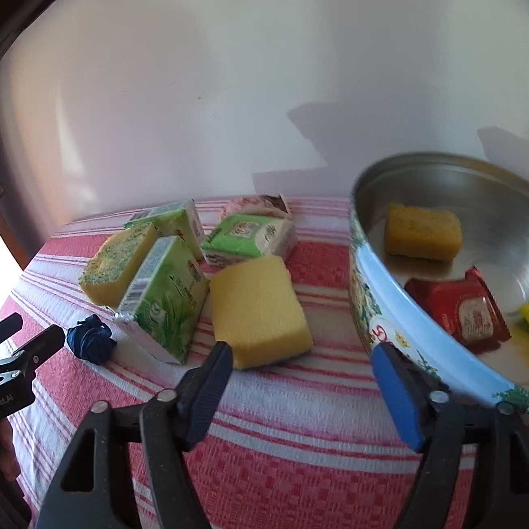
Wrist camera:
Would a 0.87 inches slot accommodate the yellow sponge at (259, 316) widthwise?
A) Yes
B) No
B) No
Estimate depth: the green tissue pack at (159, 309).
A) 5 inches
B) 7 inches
A) 5 inches
